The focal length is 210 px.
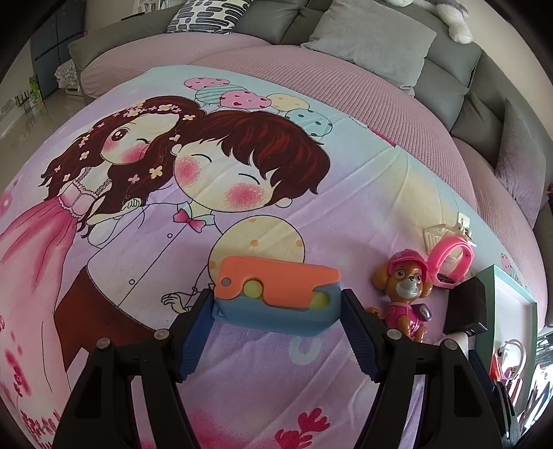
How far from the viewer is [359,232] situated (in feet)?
0.538

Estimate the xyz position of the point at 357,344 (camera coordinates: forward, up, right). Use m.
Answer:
(0.080, -0.047, 0.036)

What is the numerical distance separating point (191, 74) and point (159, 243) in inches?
11.74

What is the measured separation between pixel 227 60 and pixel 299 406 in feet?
1.813

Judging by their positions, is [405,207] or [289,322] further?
[405,207]

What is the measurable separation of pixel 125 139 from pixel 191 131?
7.3 centimetres

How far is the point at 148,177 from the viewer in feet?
0.496

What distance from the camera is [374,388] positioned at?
11.1 centimetres

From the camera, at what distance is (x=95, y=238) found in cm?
11.9

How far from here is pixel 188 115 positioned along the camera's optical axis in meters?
0.187

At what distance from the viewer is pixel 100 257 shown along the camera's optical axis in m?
0.115

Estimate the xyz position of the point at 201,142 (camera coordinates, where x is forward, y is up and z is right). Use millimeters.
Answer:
(173, 87, -68)

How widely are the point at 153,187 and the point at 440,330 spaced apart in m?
0.282

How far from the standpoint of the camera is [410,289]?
12.0 cm

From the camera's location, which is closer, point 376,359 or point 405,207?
point 376,359

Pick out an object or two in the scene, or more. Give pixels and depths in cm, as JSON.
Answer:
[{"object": "folding toy", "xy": [277, 294], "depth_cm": 10.1}, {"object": "bedsheet", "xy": [346, 193], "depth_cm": 17.9}, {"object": "watch", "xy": [453, 259], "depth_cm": 16.7}]

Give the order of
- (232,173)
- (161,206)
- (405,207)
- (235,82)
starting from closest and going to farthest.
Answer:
(161,206), (232,173), (405,207), (235,82)

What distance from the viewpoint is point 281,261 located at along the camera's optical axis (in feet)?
0.369
